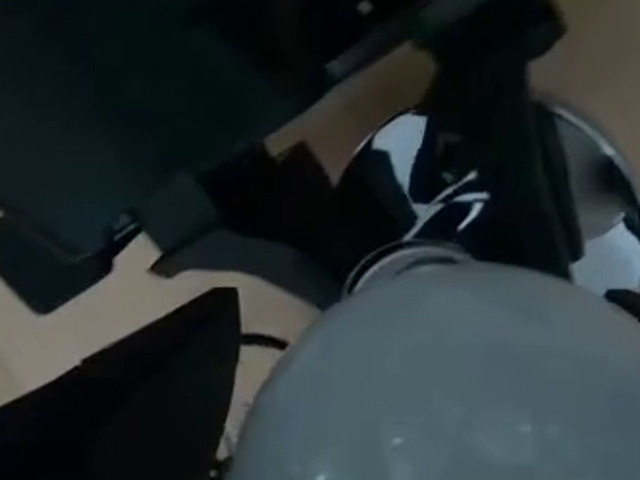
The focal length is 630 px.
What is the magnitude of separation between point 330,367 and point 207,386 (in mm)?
30

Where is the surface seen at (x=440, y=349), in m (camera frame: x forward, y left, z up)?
(0.064, -0.013, -0.011)

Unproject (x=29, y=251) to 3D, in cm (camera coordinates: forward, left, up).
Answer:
(15.6, 7.0, -0.3)

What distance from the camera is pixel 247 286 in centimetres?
23.8

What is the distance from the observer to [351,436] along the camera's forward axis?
6.4cm

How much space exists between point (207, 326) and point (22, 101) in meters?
0.039

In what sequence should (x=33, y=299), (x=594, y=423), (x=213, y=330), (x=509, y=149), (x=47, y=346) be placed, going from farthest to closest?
(x=47, y=346), (x=33, y=299), (x=509, y=149), (x=213, y=330), (x=594, y=423)

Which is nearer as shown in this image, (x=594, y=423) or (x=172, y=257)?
(x=594, y=423)

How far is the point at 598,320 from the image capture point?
0.218 feet

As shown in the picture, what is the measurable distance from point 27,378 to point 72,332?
0.132 feet

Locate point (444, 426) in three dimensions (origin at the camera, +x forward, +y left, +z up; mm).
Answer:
(61, -12, -18)

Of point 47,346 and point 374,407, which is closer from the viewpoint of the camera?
point 374,407

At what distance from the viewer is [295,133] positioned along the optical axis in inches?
8.35

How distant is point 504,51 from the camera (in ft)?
0.385

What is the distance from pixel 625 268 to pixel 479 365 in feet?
0.432

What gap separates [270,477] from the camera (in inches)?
2.68

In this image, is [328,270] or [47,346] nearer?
[328,270]

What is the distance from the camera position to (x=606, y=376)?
0.062 meters

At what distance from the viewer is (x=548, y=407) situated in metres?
0.060

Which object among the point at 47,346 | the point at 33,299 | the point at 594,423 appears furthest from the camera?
the point at 47,346

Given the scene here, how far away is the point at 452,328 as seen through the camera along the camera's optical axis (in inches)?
2.59

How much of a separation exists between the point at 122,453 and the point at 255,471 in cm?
1.4
